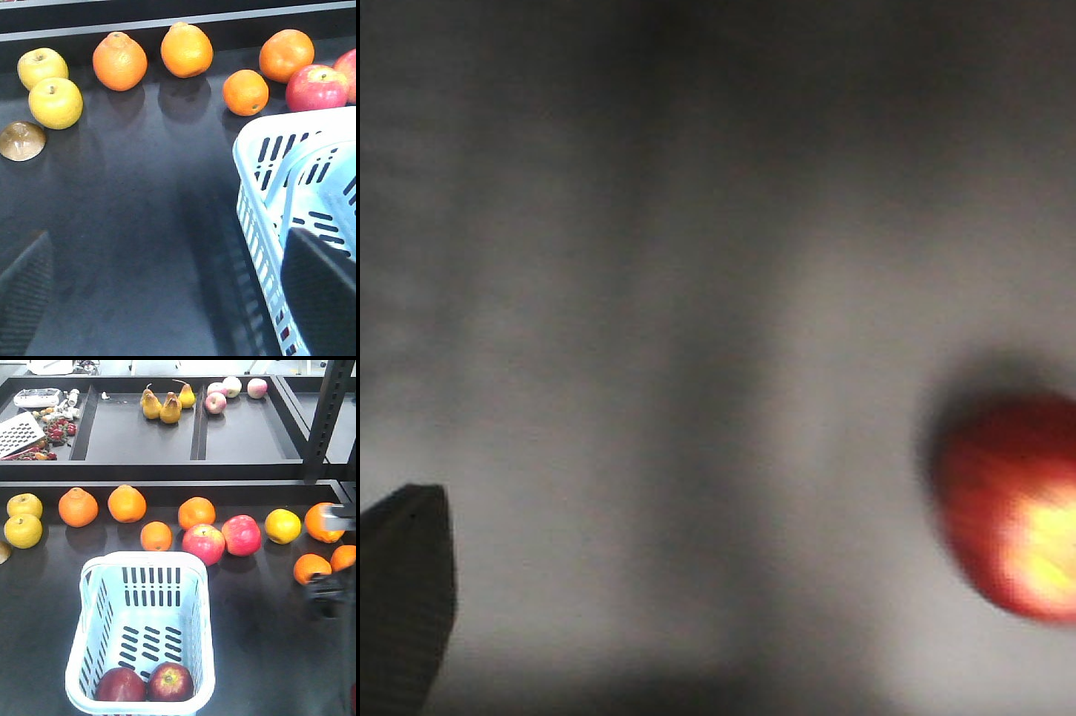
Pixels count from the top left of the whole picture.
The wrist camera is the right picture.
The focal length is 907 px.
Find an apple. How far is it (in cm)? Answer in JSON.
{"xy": [1043, 511], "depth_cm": 27.6}
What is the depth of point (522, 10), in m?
0.343
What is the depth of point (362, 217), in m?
0.346
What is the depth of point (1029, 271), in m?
0.344
